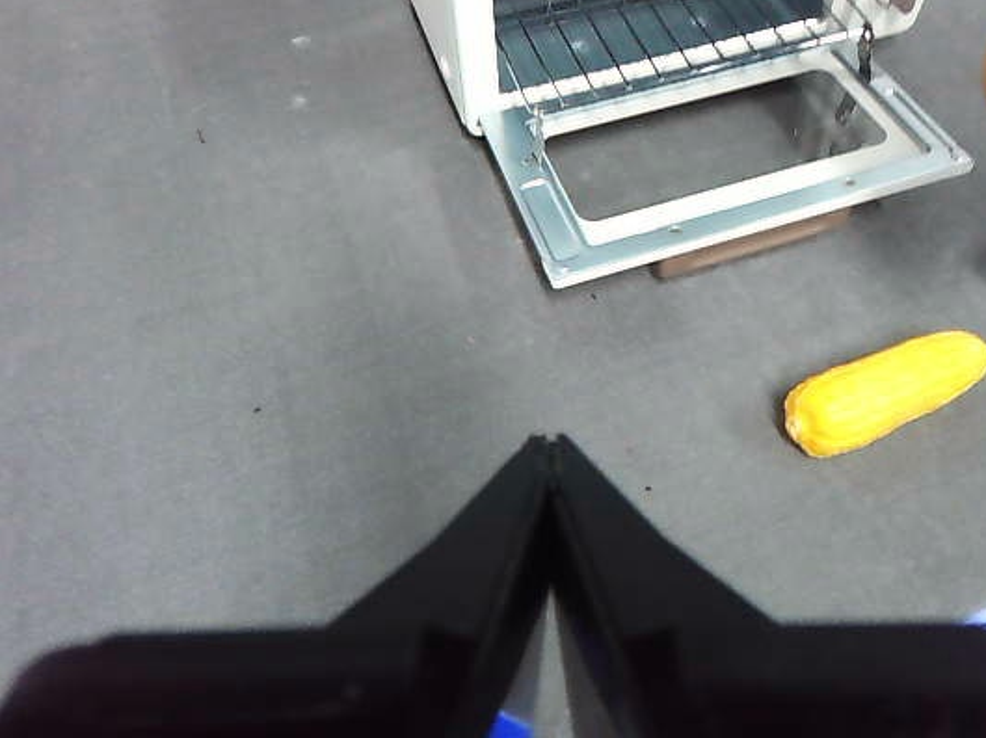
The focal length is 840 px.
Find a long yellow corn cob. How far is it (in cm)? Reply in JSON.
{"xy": [858, 402], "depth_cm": 45.8}
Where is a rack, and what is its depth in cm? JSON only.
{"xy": [614, 13], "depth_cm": 66.7}
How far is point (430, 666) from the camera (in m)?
0.06
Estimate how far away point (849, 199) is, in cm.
53.0
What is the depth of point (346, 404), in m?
0.51
